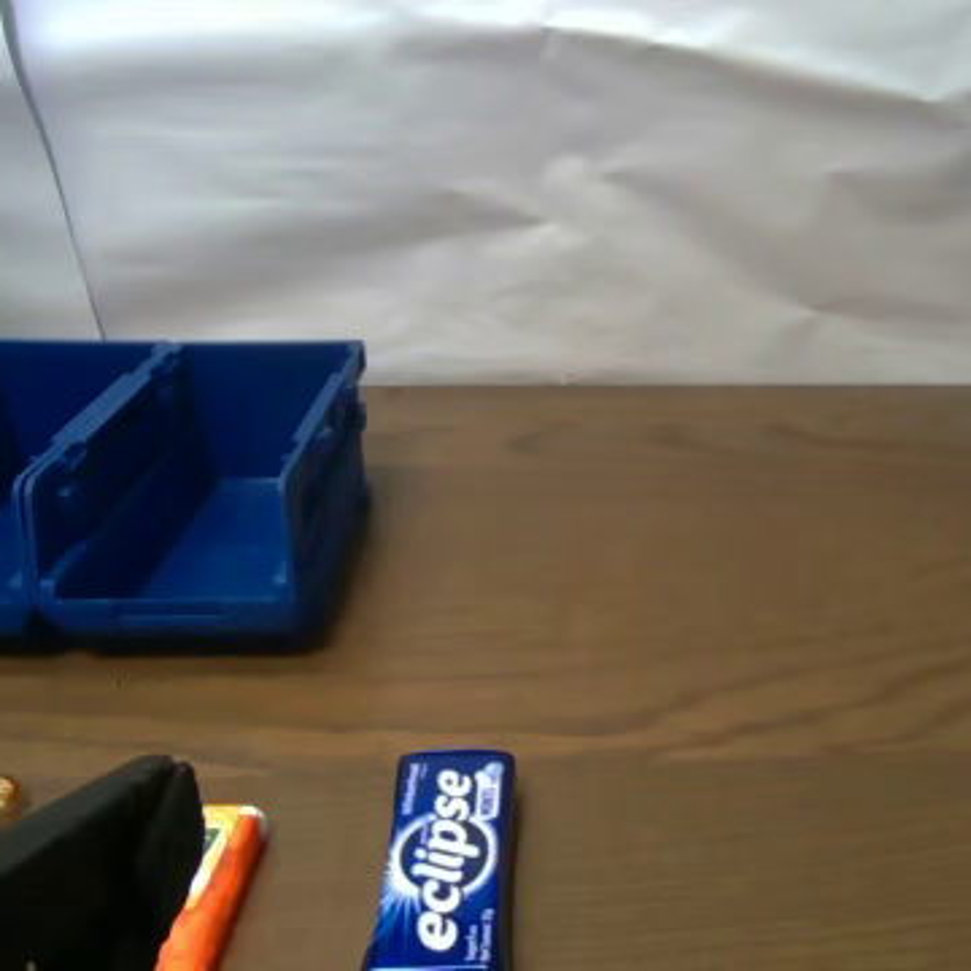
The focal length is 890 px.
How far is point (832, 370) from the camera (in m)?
0.634
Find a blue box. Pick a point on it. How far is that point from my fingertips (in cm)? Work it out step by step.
Where the fingertips would meet: at (623, 765), depth ≈ 9.9 cm
Blue box: at (438, 861), depth ≈ 25.8 cm
Ahead = object depth - fingertip depth = 25.8 - 9.9 = 15.9 cm
Right of the fingertips ≈ -5.4 cm
Down from the fingertips ≈ 7.7 cm
Total distance = √(ahead² + right² + down²) = √(15.9² + (-5.4)² + 7.7²) = 18.5 cm
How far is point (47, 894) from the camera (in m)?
0.068
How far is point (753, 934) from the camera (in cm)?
26.5
